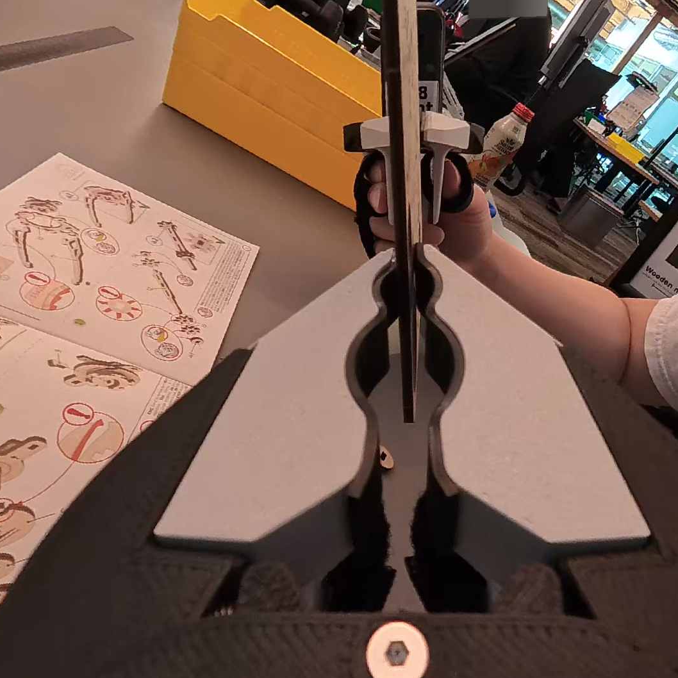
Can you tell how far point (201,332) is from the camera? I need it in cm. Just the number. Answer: 30.7
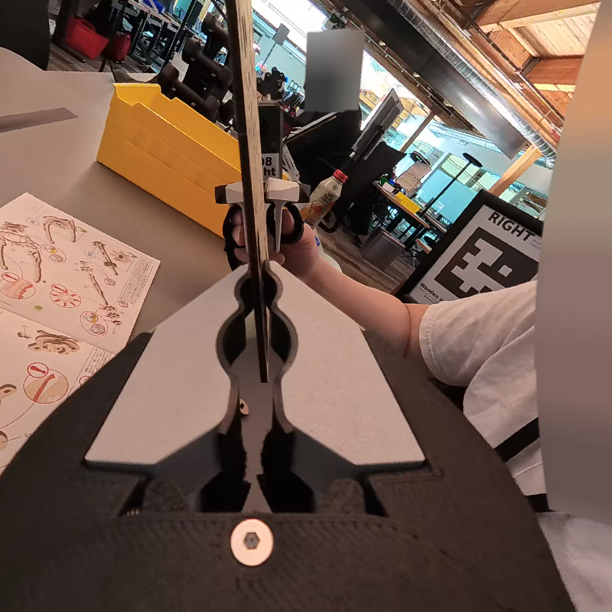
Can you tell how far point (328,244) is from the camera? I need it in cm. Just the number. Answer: 399.1
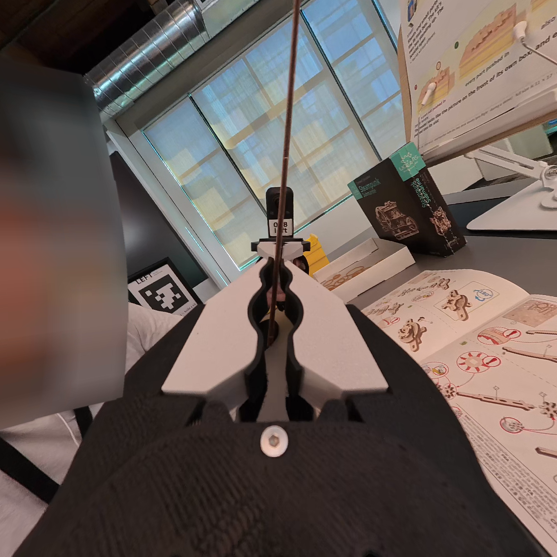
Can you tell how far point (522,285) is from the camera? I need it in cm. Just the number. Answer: 22.4
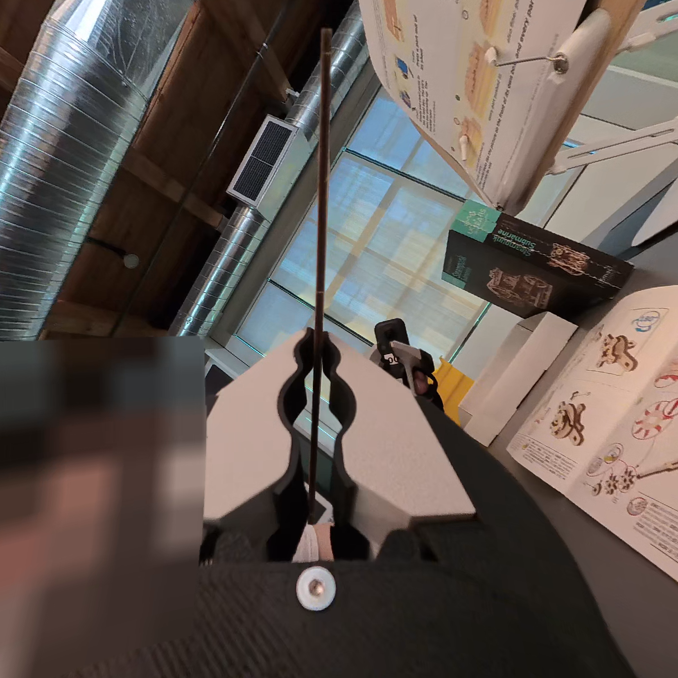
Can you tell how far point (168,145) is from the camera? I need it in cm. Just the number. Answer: 266.8
